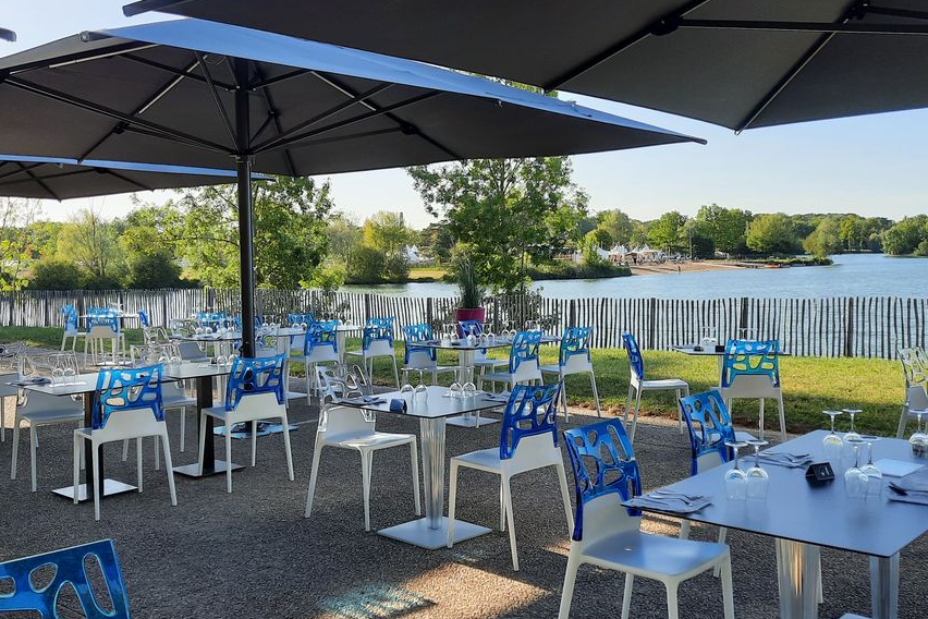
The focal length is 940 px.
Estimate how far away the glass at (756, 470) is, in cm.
297.2
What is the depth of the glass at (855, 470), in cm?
296.2
